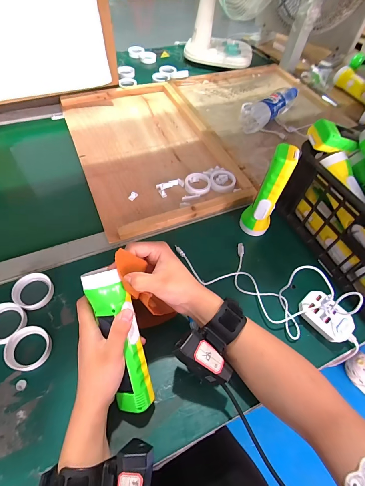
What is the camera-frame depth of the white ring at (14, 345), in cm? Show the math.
Edge pixels: (3, 348), (52, 348)
Actual size across the line of sight ≈ 6.4 cm
Apparent size = 52 - 3 = 49 px
Focal length ≈ 260 px
Depth = focal length × actual size / apparent size = 260 × 6.4 / 49 = 34.0 cm
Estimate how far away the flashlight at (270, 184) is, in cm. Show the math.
Edge pixels: (289, 144), (248, 235)
Actual size across the line of sight ≈ 16.4 cm
Apparent size = √((289 - 248)² + (235 - 144)²) = 100 px
Depth = focal length × actual size / apparent size = 260 × 16.4 / 100 = 42.6 cm
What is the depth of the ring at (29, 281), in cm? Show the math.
Edge pixels: (11, 291), (54, 291)
Actual size across the line of sight ≈ 6.5 cm
Apparent size = 54 - 11 = 43 px
Depth = focal length × actual size / apparent size = 260 × 6.5 / 43 = 39.3 cm
